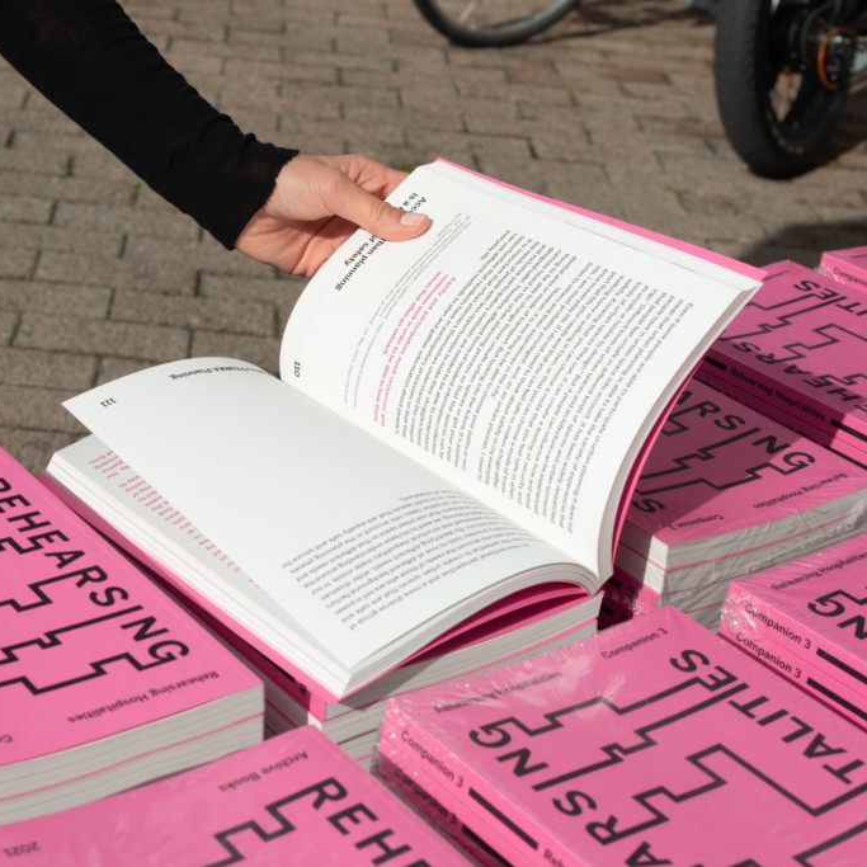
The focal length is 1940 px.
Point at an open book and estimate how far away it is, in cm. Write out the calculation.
Pixel: (423, 423)
Opposite edges: (158, 557), (729, 262)
Apparent size = √((729 − 158)² + (557 − 262)²) = 643 px
Real size ≈ 28.9 cm
Distance = focal length × real size ÷ apparent size = 1940 × 28.9 ÷ 643 = 87.2 cm
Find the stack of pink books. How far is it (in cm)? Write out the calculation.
Pixel: (288, 679)
Opposite edges: (43, 480), (593, 632)
Apparent size = √((593 − 43)² + (632 − 480)²) = 571 px
Real size ≈ 24.2 cm
Distance = focal length × real size ÷ apparent size = 1940 × 24.2 ÷ 571 = 82.2 cm
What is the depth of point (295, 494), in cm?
86.2
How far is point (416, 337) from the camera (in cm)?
90.1
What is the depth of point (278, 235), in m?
1.051
